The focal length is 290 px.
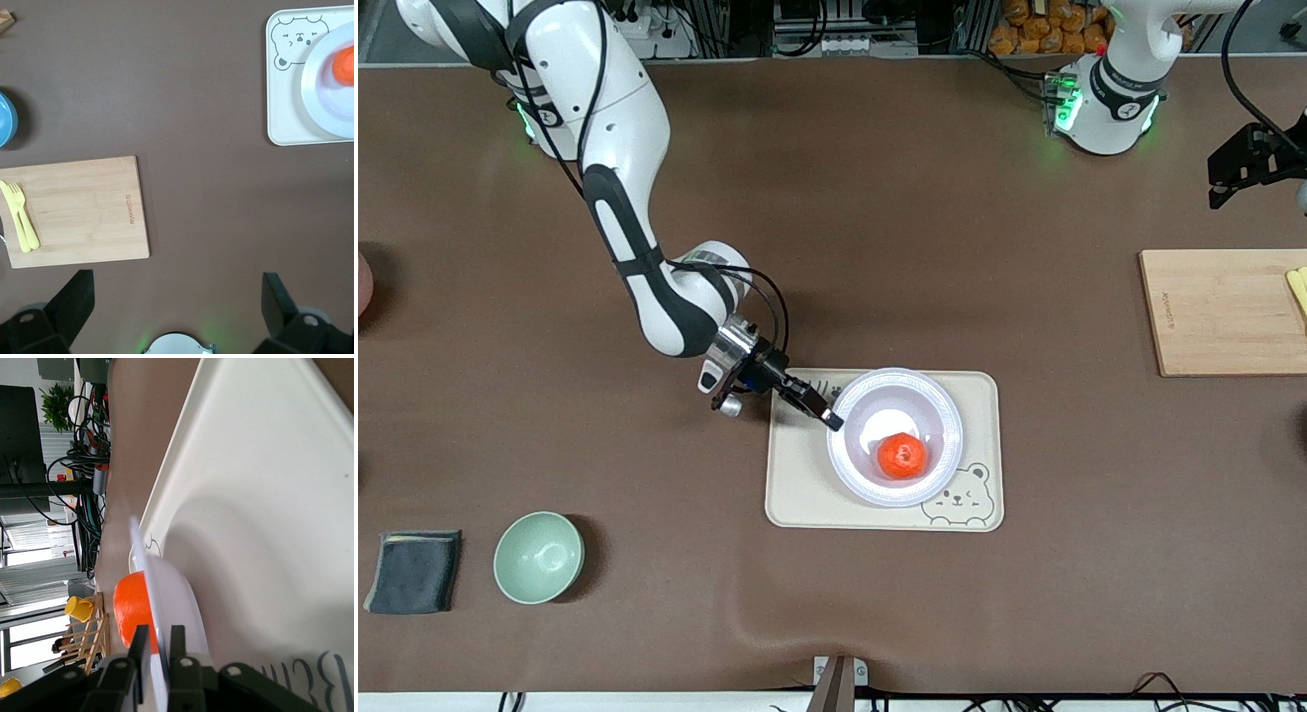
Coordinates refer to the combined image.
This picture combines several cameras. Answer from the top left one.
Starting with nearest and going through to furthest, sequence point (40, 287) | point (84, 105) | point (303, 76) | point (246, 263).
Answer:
point (303, 76), point (84, 105), point (246, 263), point (40, 287)

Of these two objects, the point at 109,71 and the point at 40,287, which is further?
the point at 40,287

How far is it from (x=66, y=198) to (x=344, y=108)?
0.633 metres

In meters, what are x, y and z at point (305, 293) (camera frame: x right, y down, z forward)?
(0.313, 0.283, 0.668)

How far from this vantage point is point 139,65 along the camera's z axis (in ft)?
1.958

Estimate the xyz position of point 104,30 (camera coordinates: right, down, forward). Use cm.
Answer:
(-14.6, -29.6, 58.8)

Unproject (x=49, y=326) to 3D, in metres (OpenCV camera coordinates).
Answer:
(-0.046, 0.054, 0.105)

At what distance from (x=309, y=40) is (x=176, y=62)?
274 mm

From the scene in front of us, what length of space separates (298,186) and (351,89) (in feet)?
0.755

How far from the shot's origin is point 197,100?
0.602m

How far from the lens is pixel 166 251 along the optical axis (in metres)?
0.673

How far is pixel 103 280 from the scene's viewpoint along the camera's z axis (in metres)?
0.700

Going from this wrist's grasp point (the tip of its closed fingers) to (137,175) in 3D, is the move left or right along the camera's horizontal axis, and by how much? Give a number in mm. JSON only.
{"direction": "left", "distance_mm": 86}

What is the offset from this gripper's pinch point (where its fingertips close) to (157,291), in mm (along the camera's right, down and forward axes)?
(-46, 216, 532)

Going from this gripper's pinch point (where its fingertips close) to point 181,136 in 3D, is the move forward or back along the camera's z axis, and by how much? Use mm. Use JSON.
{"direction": "forward", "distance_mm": 455}

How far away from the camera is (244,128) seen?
60.5 centimetres

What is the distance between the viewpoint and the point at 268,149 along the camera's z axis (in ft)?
1.999

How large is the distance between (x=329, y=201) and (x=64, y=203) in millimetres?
598

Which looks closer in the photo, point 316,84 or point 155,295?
point 316,84

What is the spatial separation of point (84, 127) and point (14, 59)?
0.637 feet

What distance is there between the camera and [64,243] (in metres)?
0.675

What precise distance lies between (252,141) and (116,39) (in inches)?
13.81

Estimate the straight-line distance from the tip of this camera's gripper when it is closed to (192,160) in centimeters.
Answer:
47.5

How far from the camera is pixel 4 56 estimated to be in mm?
614

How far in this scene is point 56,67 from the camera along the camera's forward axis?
61.0cm

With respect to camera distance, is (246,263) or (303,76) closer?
(303,76)

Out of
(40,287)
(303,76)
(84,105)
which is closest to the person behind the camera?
(303,76)
